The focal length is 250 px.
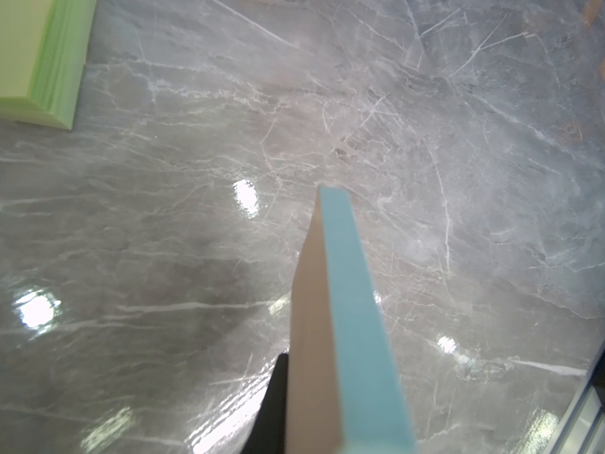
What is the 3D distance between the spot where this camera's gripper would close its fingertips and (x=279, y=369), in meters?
0.017

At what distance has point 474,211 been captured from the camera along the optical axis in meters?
0.207

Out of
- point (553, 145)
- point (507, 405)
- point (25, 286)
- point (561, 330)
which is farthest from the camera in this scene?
point (553, 145)

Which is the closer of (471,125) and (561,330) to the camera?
(471,125)

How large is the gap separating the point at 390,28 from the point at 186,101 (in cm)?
16.1

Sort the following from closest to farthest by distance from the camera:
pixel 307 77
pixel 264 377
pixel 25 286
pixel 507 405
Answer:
pixel 25 286, pixel 264 377, pixel 307 77, pixel 507 405

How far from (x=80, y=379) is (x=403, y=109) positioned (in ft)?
0.771

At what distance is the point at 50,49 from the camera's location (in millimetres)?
96

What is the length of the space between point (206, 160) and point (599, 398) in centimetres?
41.0

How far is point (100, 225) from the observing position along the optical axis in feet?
0.376

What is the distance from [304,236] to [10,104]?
0.134 m

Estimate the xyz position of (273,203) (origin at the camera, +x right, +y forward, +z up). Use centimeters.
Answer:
(-1.7, 14.5, 1.3)

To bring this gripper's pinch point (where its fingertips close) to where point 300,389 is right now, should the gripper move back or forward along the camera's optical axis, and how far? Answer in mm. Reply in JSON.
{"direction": "back", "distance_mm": 37}

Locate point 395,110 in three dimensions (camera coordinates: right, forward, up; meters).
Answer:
(0.068, 0.185, 0.080)

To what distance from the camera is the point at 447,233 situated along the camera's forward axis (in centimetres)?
19.5

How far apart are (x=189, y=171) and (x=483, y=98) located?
251mm

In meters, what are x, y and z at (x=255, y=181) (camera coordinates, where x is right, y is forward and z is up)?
(-0.027, 0.142, 0.024)

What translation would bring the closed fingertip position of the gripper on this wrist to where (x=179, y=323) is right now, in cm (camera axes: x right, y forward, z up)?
(-5.9, 2.7, 0.5)

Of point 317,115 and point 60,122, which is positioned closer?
point 60,122

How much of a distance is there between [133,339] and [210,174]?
81 millimetres

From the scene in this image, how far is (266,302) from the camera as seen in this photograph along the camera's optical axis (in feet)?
0.457

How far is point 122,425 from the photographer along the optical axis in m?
0.112

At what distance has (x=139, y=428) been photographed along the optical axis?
0.114 meters

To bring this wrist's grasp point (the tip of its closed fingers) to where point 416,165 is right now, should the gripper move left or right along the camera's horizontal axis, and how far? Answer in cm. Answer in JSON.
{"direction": "right", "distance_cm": 8.4}

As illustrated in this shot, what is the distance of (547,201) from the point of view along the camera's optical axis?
0.247m

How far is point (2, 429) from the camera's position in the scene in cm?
9.8

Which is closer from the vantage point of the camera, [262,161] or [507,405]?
[262,161]
